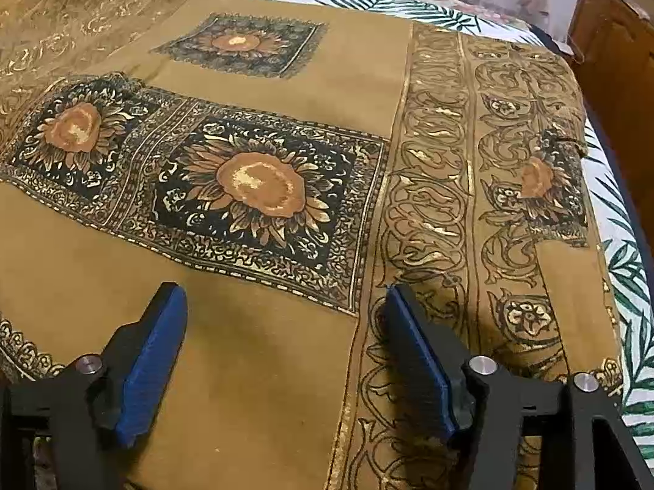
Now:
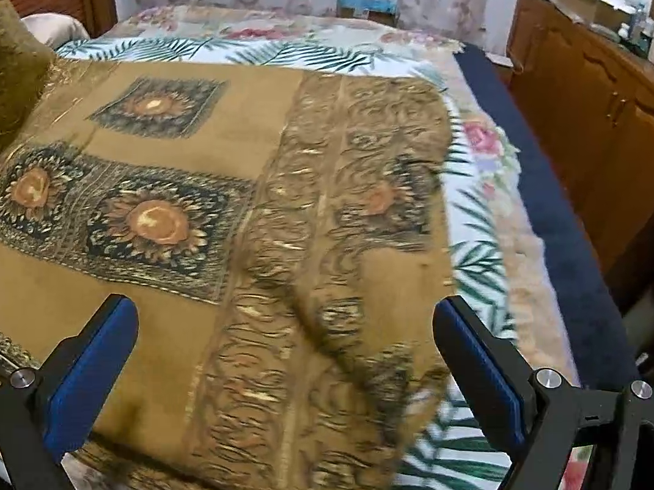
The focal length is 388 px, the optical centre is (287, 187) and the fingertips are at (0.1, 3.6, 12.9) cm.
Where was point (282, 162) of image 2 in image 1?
[413, 120]
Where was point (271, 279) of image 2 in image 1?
[425, 269]
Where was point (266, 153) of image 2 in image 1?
[392, 107]
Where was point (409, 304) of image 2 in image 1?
[597, 311]
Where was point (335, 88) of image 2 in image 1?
[454, 44]
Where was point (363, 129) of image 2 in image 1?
[497, 93]
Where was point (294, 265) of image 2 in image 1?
[451, 254]
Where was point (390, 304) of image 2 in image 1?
[582, 309]
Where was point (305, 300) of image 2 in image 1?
[476, 298]
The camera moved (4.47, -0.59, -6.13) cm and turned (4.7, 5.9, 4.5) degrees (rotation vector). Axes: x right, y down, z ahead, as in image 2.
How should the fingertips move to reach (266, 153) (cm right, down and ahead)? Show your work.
Same point in image 1: (392, 107)
Lens distortion: small
Without the rotation = (392, 107) rotated by (-4.7, -5.9, -4.5) degrees = (344, 135)
Parallax in x = 344 − 266 = 78 px
Pixels from centre = 344 − 287 = 57 px
Depth = (focal length × move right − pixels from centre × move ahead) ÷ parallax = (388 × 4.47 − 57 × (-6.13)) ÷ 78 = (1734.36 − (-349.41)) ÷ 78 = 2083.77 ÷ 78 = 26.7 cm
Right of the camera = (x − centre x) × depth ÷ focal length = (266 − 287) × 26.7 ÷ 388 = -1.4 cm
Down from the camera = (y − centre y) × depth ÷ focal length = (153 − 187) × 26.7 ÷ 388 = -2.3 cm
From the fingertips = (right, down, depth) − fingertips = (-1.4, -2.3, 26.7) − (0.1, 3.6, 12.9) = (-1.5, -5.9, 13.8) cm
If I closed now, would that point be between the fingertips? no
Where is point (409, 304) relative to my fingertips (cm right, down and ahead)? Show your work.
Same point in image 1: (597, 311)
Lens distortion: too large to triangulate
Depth by eye ≈ 16.8 cm
Right of the camera ≈ 5.6 cm
Down from the camera ≈ 5.4 cm
From the fingertips = (right, down, depth) − fingertips = (5.6, 5.4, 16.8) − (0.1, 3.6, 12.9) = (5.5, 1.8, 3.9) cm
If I closed now, would that point be between the fingertips? no
